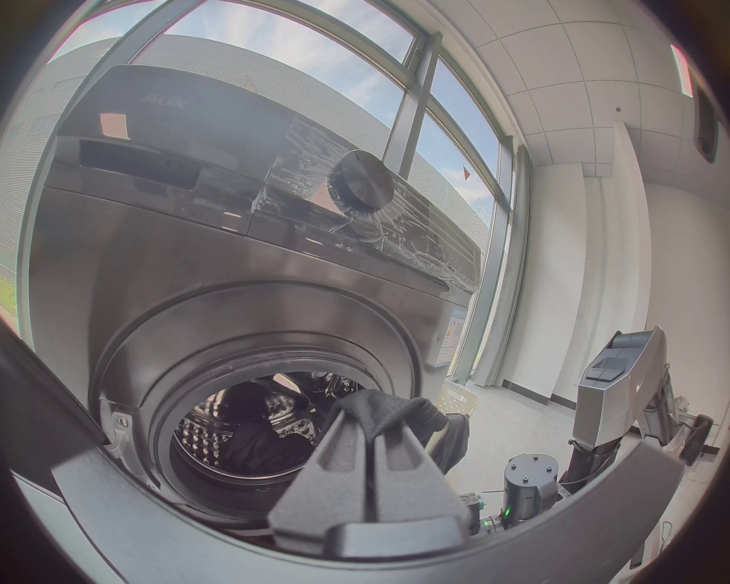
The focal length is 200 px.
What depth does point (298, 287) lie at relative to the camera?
0.560 ft

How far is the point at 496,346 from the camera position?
1747mm

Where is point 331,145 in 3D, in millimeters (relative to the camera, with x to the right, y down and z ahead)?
(-30, -132, 153)

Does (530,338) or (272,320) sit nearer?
(272,320)

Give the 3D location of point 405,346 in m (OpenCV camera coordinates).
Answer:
(0.058, 0.079, 0.272)

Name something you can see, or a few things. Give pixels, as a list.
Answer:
- black cloth (388, 410)

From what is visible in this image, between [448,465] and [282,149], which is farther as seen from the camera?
[448,465]

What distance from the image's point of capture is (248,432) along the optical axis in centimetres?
35.4

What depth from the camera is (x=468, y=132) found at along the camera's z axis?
4.155ft

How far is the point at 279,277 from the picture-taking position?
0.496 feet

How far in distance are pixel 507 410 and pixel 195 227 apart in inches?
82.74

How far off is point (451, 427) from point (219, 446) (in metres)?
0.660

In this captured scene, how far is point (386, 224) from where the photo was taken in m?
0.192

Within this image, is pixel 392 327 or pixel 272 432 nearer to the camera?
pixel 392 327

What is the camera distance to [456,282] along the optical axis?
29.3 cm

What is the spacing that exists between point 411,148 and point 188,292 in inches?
43.39

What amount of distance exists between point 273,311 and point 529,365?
251.1cm

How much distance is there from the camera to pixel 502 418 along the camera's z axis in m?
1.167
